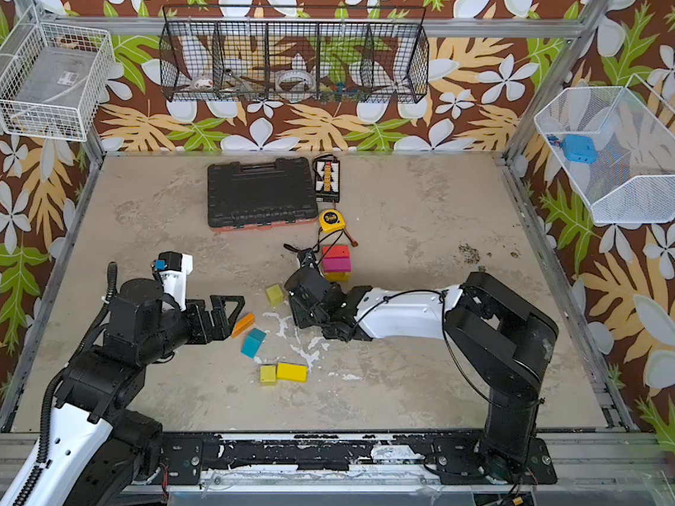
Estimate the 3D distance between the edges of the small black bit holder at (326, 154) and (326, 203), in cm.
14.9
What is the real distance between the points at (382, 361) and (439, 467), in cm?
19.7
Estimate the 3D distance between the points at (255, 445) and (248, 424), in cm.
3.8
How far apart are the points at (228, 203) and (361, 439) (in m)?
0.57
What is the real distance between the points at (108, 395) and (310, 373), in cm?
44.9
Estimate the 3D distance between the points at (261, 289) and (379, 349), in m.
0.28
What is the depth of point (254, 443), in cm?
78.3
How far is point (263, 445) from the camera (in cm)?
77.6
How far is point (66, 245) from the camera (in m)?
1.09
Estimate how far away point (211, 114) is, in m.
1.16
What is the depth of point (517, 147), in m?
1.22
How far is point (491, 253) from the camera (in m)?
1.03
